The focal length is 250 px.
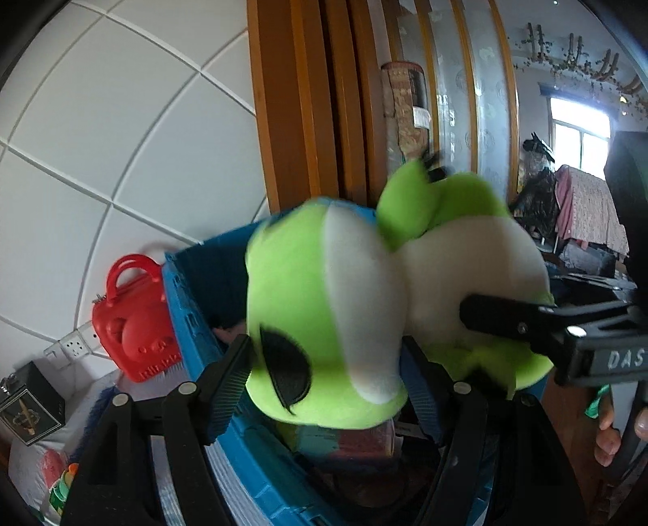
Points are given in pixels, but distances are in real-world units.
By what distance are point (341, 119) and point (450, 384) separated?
80.8 cm

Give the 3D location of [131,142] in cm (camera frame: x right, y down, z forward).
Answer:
(-46.8, -31.8, 41.4)

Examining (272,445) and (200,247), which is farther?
(200,247)

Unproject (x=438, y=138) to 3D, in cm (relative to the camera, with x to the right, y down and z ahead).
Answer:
(59.0, -67.6, 103.0)

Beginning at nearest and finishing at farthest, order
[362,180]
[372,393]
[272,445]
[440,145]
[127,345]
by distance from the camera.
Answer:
1. [372,393]
2. [272,445]
3. [127,345]
4. [362,180]
5. [440,145]

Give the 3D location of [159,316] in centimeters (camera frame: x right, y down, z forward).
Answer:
(-36.2, 10.0, 46.7)

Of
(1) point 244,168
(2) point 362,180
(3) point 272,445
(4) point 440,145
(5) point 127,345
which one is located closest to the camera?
(3) point 272,445

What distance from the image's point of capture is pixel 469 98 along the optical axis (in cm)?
81.8

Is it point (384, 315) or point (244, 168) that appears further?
point (244, 168)

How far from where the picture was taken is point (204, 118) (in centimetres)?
52.6

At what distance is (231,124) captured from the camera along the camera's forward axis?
585mm

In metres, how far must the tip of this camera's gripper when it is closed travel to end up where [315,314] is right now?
0.040

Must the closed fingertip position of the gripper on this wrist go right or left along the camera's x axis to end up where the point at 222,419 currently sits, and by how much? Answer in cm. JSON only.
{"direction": "left", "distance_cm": 3.5}

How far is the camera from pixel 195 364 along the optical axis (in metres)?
0.193

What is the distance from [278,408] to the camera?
100 mm

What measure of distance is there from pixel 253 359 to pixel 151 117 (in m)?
0.666

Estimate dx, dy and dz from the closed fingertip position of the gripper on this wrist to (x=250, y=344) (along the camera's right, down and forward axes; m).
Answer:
(-0.032, -0.002, -0.023)

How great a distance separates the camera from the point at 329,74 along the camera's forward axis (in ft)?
1.957

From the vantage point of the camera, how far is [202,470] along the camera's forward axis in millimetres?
40

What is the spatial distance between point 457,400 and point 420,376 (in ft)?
0.063

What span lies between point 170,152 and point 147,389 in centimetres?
61.3

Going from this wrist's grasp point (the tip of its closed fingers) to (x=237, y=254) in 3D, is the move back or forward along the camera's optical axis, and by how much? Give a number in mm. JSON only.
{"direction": "forward", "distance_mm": 397}

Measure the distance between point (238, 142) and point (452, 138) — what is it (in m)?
1.057

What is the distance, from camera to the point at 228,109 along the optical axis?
22.07 inches

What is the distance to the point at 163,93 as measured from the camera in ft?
1.361

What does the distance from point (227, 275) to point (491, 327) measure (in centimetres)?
51.8

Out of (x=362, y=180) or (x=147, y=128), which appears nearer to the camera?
(x=147, y=128)
